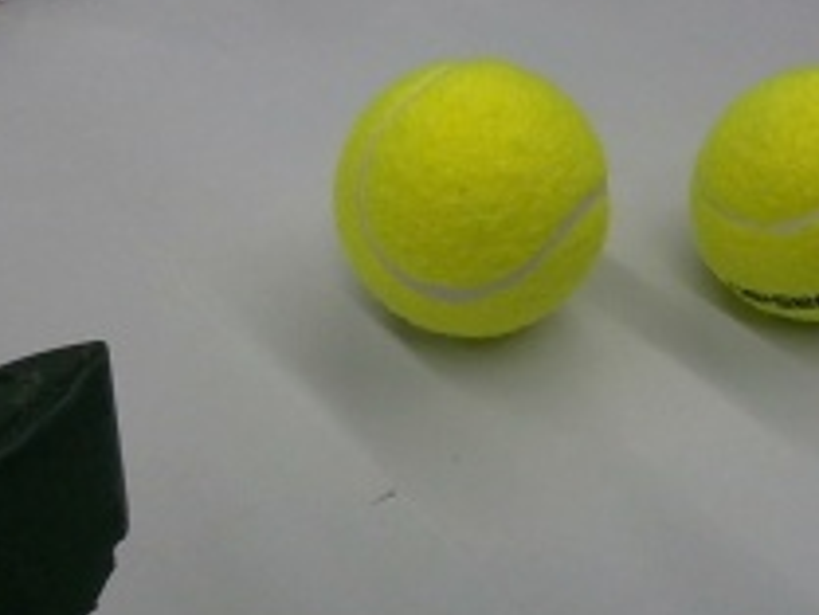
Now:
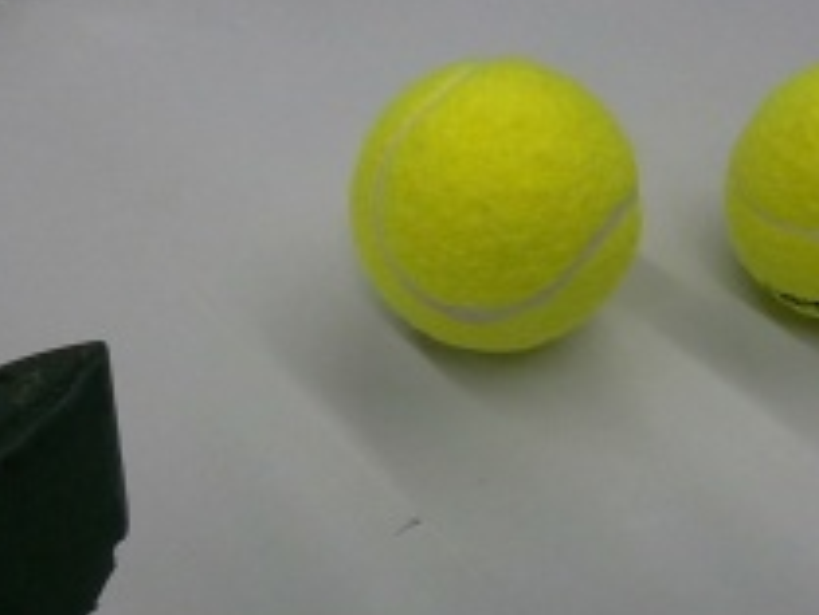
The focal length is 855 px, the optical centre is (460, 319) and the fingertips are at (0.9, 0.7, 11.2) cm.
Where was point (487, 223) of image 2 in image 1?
[463, 203]
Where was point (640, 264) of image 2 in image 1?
[610, 260]
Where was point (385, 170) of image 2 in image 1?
[369, 156]
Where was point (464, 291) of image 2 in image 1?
[441, 270]
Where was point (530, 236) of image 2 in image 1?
[505, 217]
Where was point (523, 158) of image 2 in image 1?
[498, 143]
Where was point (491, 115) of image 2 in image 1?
[469, 104]
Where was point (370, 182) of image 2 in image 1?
[353, 169]
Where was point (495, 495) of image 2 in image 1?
[471, 472]
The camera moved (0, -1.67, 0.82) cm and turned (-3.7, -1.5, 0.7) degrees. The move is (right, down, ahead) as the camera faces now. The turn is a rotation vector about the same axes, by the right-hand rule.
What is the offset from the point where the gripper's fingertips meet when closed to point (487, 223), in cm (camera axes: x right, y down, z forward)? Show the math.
Match in image 1: (463, 203)
Lens distortion: small
Corrected for the turn = (463, 203) rotated by (3.7, 1.5, -0.7) degrees = (484, 146)
Parallax in y = 146 - 223 = -77 px
Pixels from centre = 146 - 319 = -173 px
Depth = (focal length × move down - pixels from centre × move ahead) / parallax = (855 × (-1.67) - (-173) × 0.82) / (-77) = (-1427.85 - (-141.86)) / (-77) = -1285.99 / (-77) = 16.7 cm
Right of the camera = (x - centre x) × depth / focal length = (487 - 460) × 16.7 / 855 = 0.5 cm
Down from the camera = (y - centre y) × depth / focal length = (223 - 319) × 16.7 / 855 = -1.9 cm
Offset = (right, down, depth) - fingertips = (0.5, -1.9, 16.7) - (0.9, 0.7, 11.2) = (-0.4, -2.6, 5.5) cm
Between the fingers? no
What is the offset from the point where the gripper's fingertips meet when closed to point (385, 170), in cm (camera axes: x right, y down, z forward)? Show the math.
Match in image 1: (369, 156)
Lens distortion: small
Corrected for the turn = (369, 156) rotated by (3.7, 1.5, -0.7) degrees = (388, 99)
Parallax in y = 99 - 170 = -71 px
Pixels from centre = 99 - 319 = -220 px
Depth = (focal length × move down - pixels from centre × move ahead) / parallax = (855 × (-1.67) - (-220) × 0.82) / (-71) = (-1427.85 - (-180.4)) / (-71) = -1247.45 / (-71) = 17.6 cm
Right of the camera = (x - centre x) × depth / focal length = (385 - 460) × 17.6 / 855 = -1.5 cm
Down from the camera = (y - centre y) × depth / focal length = (170 - 319) × 17.6 / 855 = -3.1 cm
Offset = (right, down, depth) - fingertips = (-1.5, -3.1, 17.6) - (0.9, 0.7, 11.2) = (-2.4, -3.8, 6.4) cm
Between the fingers? no
